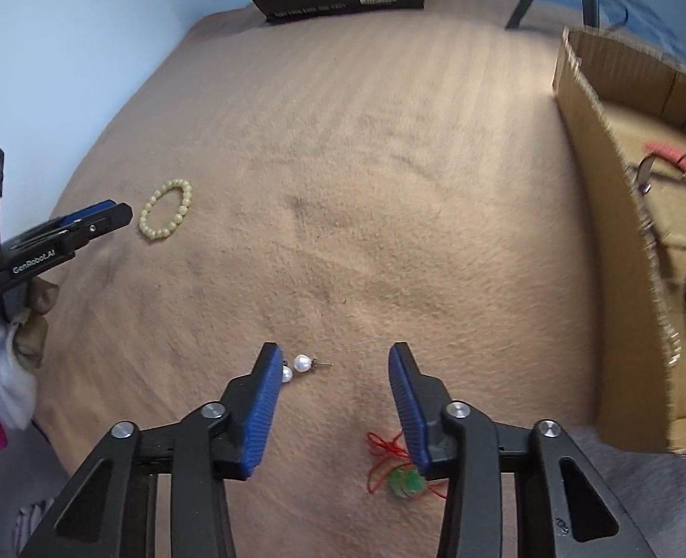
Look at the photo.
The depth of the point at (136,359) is 7 in.
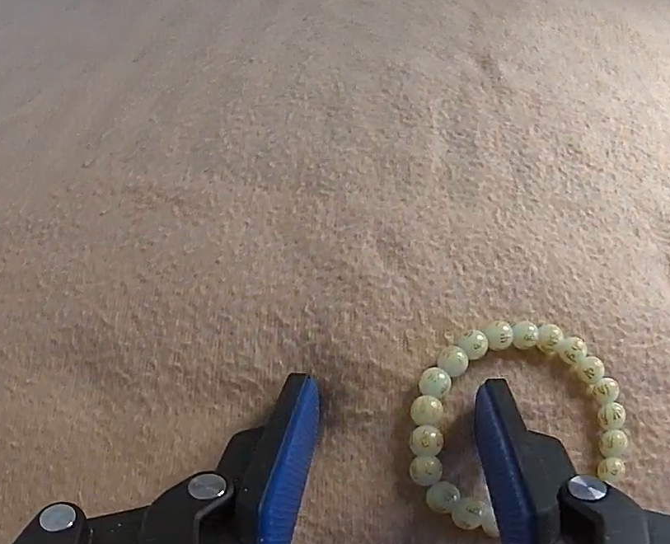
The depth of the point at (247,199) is 6 in.
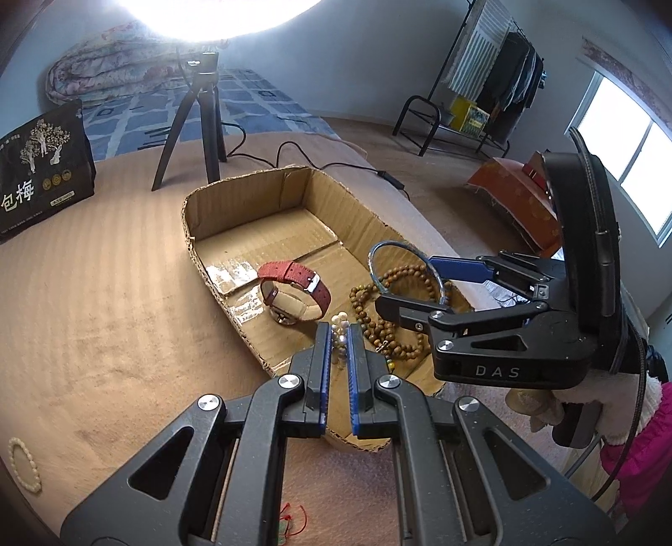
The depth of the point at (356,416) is 3 in.
